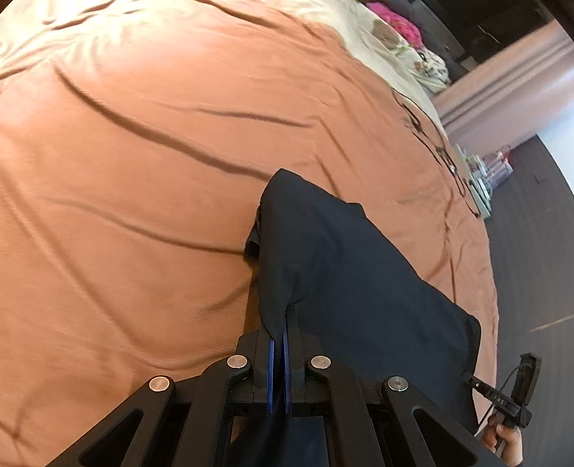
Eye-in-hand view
Tell me the distance from the viewpoint to the orange bedspread at pixel (110, 167). Answer: Around 154 mm.
How far does the camera sit from pixel (206, 48)? Answer: Around 269 mm.
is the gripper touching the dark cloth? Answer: yes, the gripper's fingers are at the dark cloth.
Depth-wise, how much farther is pixel (167, 148) than pixel (123, 255)? Answer: Around 49 mm.
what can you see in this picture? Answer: there's an orange sheet, a dark piece of clothing or cloth, a black cable, some pink and pale fabric, a small bluish-white item at the edge, and two black grippers.
how far away is pixel (305, 167) from the camera in this shot Answer: Around 278 mm.
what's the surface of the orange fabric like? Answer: wrinkled, with soft creases
